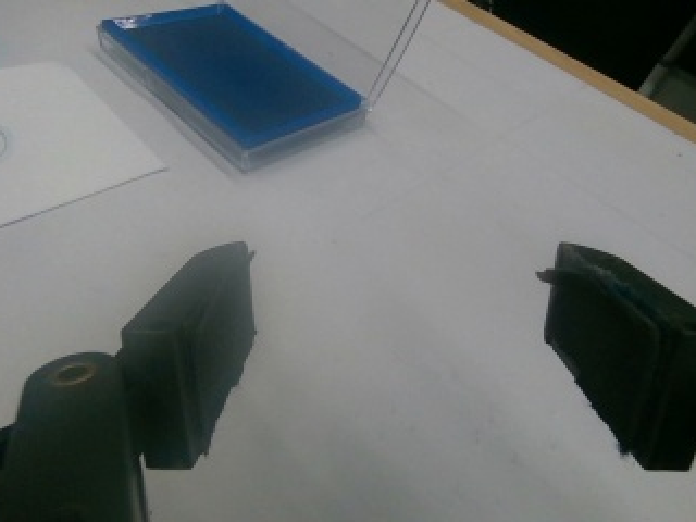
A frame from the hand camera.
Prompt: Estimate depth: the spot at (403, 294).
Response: 19.9 cm

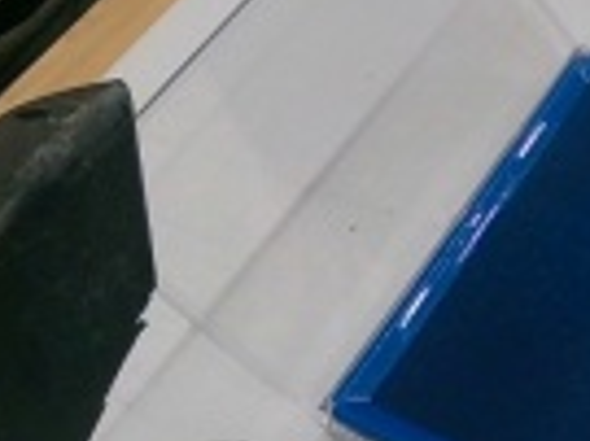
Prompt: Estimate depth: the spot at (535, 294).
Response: 23.5 cm

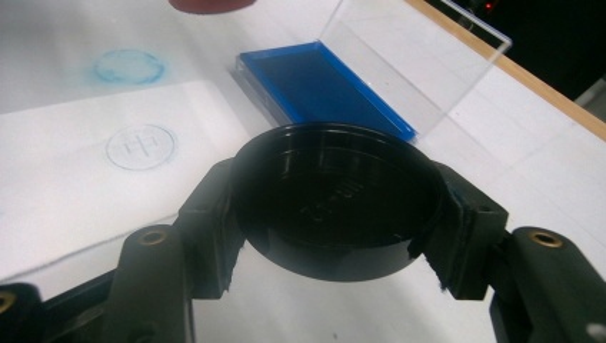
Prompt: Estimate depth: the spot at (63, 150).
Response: 18.0 cm

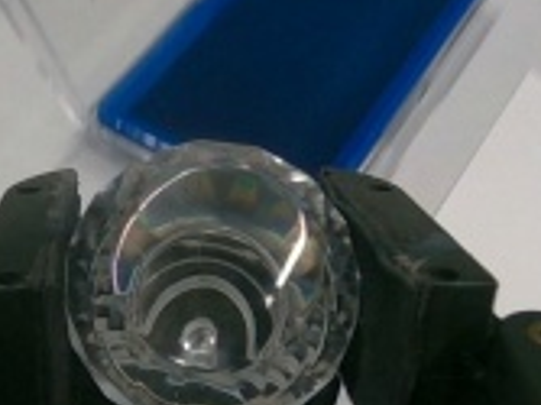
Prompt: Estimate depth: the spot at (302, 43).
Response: 25.6 cm

